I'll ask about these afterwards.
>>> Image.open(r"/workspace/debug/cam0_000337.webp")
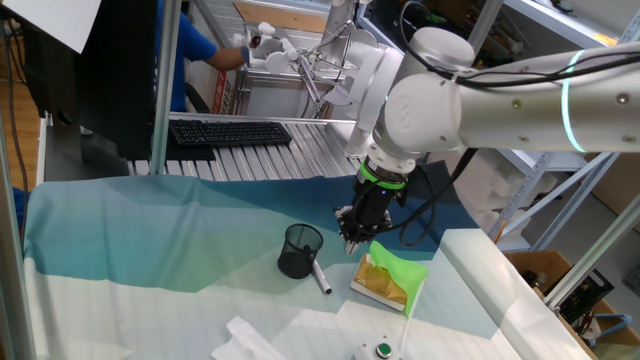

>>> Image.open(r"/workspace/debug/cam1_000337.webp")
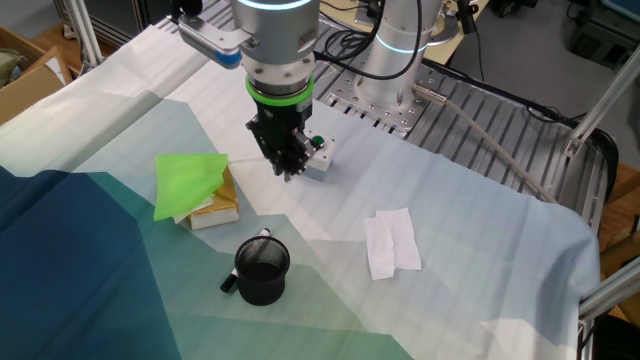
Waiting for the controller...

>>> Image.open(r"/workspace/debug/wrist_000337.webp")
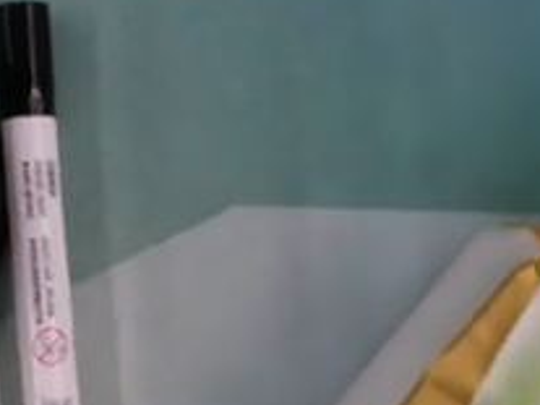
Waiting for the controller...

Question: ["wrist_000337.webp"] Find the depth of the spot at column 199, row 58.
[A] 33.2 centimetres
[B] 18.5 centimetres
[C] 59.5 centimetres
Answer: [A]

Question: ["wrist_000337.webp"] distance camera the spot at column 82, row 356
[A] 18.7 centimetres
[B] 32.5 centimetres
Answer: [B]

